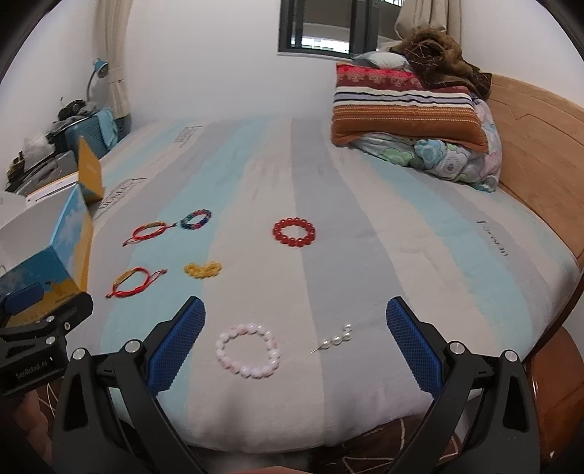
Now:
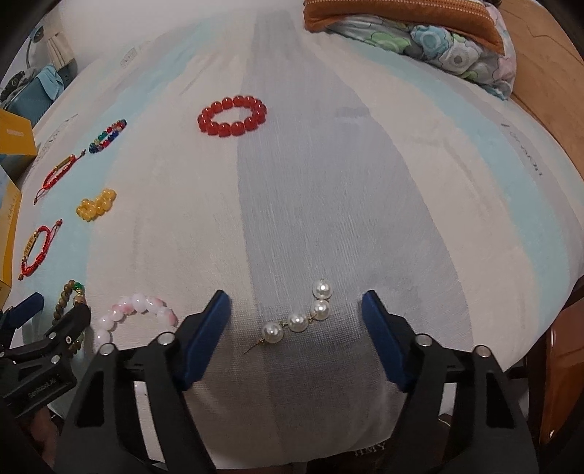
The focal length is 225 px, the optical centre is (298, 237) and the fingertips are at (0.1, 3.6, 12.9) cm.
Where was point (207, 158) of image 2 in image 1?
[284, 258]
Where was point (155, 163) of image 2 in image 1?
[248, 253]
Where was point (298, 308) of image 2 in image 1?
[336, 333]
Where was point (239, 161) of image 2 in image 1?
[304, 263]
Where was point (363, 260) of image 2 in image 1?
[369, 314]
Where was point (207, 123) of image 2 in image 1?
[280, 235]
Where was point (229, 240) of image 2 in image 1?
[301, 302]
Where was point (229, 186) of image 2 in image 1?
[299, 276]
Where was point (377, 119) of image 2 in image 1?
[380, 238]
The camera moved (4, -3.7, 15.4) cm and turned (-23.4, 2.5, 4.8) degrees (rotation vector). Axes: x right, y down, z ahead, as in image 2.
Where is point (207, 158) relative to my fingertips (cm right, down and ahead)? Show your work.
Same point in image 1: (284, 258)
Lens distortion: too large to triangulate
Estimated depth ≈ 17.9 cm
Right of the camera ≈ -8.0 cm
Down from the camera ≈ -7.0 cm
From the fingertips = (right, down, depth) − fingertips = (-8.0, -7.0, 17.9) − (0.1, 3.6, 12.9) = (-8.1, -10.6, 5.0) cm
Between the fingers? no
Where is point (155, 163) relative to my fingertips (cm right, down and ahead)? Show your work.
Same point in image 1: (248, 253)
Lens distortion: too large to triangulate
Estimated depth ≈ 17.7 cm
Right of the camera ≈ -13.8 cm
Down from the camera ≈ -7.2 cm
From the fingertips = (right, down, depth) − fingertips = (-13.8, -7.2, 17.7) − (0.1, 3.6, 12.9) = (-13.9, -10.8, 4.8) cm
Between the fingers? no
